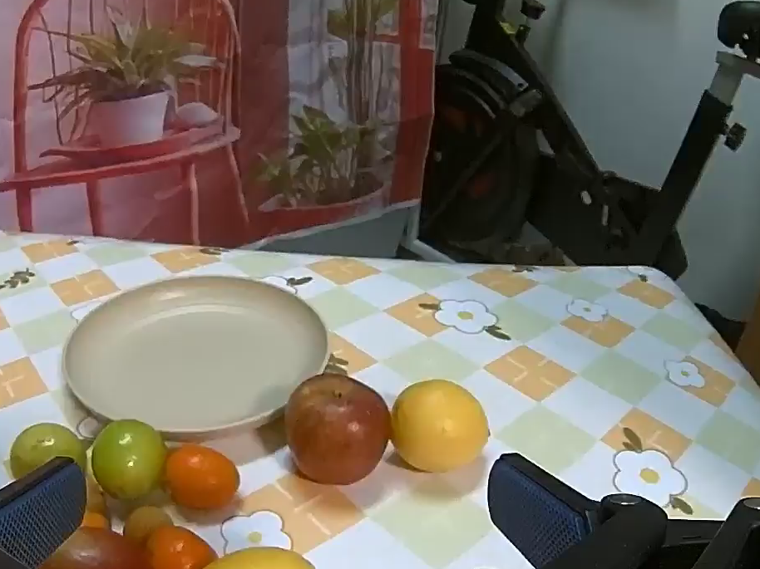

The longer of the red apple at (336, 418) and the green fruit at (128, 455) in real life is the red apple.
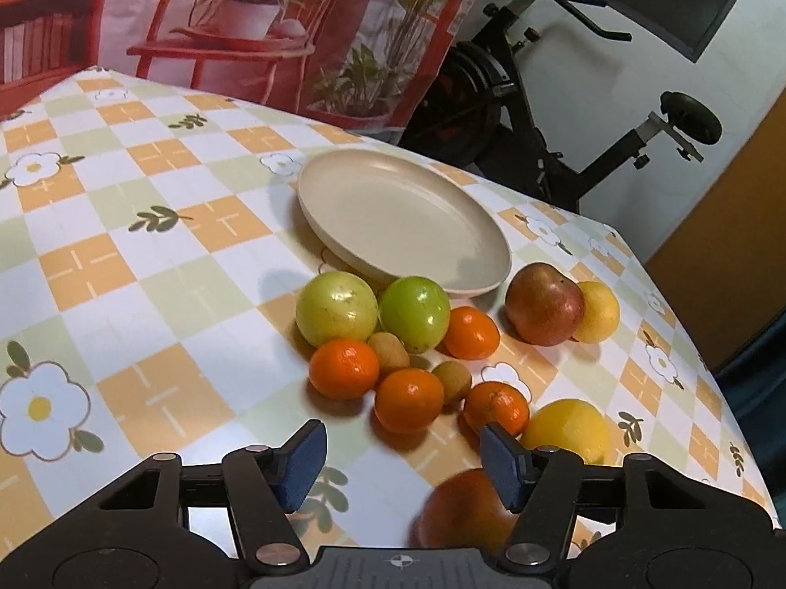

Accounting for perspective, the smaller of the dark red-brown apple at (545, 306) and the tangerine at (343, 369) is the tangerine.
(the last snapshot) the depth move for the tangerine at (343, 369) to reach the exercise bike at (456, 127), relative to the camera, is farther
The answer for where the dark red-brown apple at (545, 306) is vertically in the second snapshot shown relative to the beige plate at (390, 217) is down.
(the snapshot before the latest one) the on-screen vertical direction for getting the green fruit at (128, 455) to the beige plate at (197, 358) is up
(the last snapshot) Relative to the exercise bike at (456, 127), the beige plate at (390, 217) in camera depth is closer.
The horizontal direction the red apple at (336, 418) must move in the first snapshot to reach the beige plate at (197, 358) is left.
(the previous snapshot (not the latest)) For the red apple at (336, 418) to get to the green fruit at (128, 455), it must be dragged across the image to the left.
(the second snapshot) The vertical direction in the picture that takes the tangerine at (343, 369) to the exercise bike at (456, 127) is up.
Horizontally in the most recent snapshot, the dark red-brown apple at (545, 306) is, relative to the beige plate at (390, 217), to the right.
